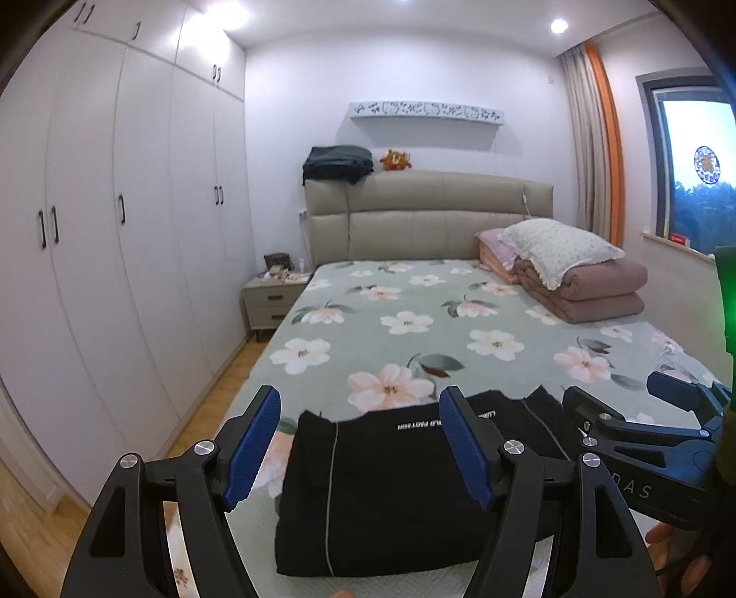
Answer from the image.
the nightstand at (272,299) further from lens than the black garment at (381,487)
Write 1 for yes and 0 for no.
1

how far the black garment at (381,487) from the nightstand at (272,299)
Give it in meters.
Approximately 1.711 m.

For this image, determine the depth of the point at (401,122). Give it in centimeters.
Approximately 174.7 cm.

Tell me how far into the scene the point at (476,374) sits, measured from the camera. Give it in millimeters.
Approximately 697 mm.

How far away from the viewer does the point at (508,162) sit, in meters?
Approximately 1.796 m.

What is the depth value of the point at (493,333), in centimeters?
Approximately 90.0 cm.

